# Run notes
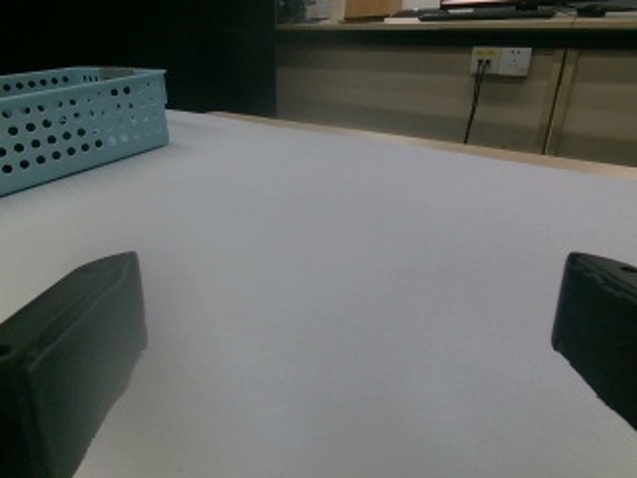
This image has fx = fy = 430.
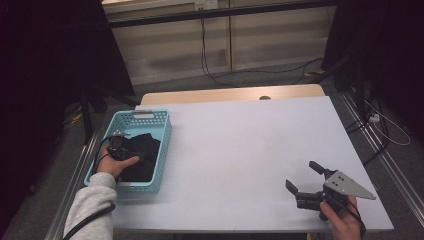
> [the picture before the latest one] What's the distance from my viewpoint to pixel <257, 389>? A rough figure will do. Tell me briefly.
Estimated at 18 centimeters.
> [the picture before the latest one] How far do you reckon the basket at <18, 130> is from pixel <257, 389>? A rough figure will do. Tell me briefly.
approx 34 centimeters
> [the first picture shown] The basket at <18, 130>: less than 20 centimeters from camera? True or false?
False.
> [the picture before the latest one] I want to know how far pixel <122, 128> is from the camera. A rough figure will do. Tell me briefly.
45 centimeters from the camera.
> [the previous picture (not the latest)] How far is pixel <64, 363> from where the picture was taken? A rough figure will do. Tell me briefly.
Maybe 6 centimeters.
